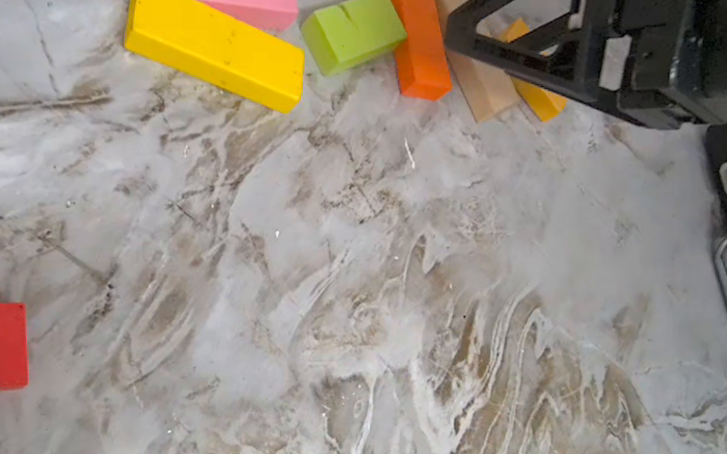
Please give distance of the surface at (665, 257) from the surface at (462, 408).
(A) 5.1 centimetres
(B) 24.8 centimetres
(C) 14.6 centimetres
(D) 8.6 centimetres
B

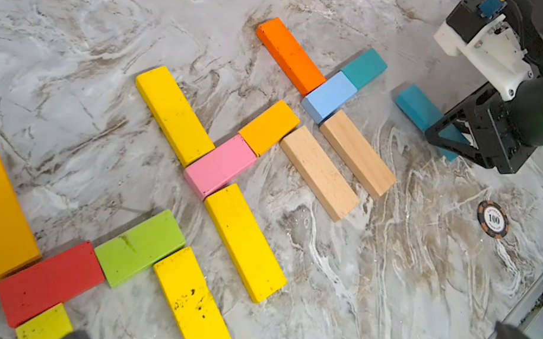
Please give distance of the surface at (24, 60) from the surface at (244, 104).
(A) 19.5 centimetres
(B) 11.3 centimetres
A

